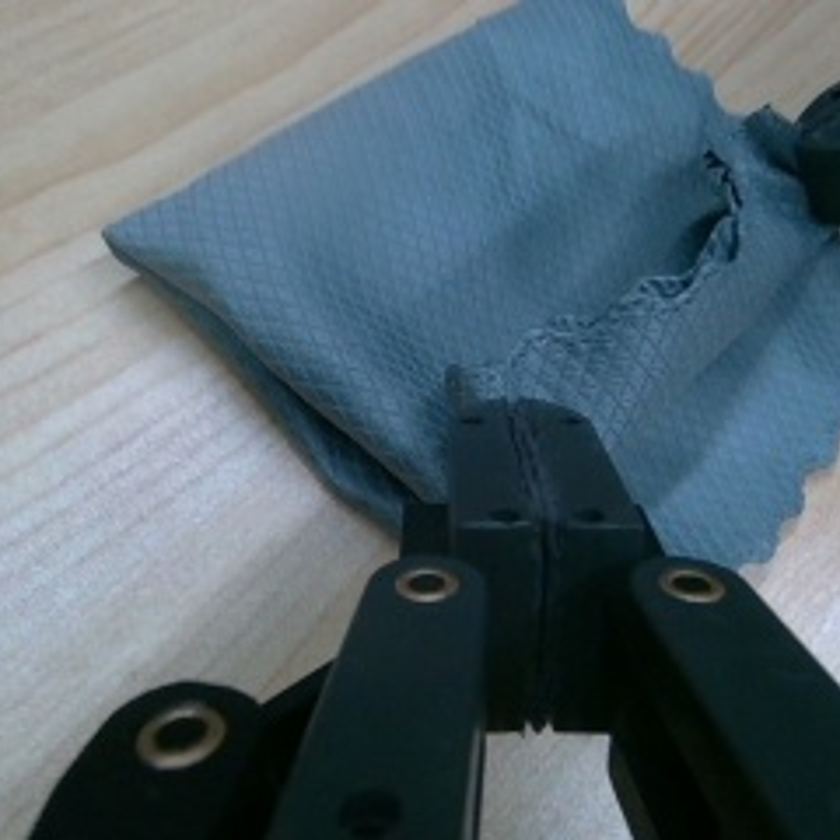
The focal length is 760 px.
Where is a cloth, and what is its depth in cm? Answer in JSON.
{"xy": [523, 229], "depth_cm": 14.6}
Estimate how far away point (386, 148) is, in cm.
14.0
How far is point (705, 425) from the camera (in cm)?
13.4
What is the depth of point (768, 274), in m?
0.139
